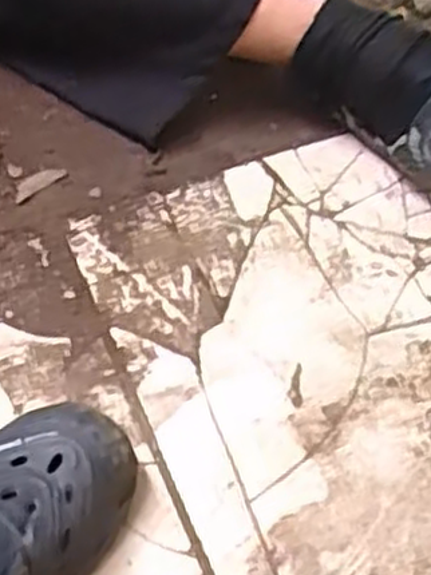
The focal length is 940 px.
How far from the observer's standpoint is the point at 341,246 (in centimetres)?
83.8

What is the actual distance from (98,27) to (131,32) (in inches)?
1.25

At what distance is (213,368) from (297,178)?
21.6 cm

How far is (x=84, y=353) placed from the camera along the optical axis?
2.498 feet

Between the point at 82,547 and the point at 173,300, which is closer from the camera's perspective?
the point at 82,547

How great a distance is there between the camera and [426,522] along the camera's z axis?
2.335 ft

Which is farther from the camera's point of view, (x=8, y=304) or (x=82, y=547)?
(x=8, y=304)

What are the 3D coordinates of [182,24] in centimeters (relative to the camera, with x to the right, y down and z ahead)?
(-3.0, -23.1, 83.2)

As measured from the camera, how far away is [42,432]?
65.8cm

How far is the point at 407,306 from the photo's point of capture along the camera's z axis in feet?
2.664

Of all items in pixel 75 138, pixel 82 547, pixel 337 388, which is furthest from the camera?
pixel 75 138

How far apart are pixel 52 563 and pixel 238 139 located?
17.44 inches

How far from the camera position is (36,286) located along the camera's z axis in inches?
31.25

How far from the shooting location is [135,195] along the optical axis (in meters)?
0.848

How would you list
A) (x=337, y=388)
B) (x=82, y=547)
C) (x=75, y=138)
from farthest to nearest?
(x=75, y=138), (x=337, y=388), (x=82, y=547)

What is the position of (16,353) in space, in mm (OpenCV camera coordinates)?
(-161, 54, 751)

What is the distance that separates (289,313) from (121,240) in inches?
6.31

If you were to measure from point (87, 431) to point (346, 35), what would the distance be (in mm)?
398

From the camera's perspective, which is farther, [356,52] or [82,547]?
[356,52]

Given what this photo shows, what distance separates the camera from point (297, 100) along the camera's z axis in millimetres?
864

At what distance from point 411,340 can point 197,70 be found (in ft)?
0.991

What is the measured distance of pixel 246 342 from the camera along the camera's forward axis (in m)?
0.778

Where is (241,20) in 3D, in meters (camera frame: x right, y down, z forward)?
(0.022, -0.232, 0.829)
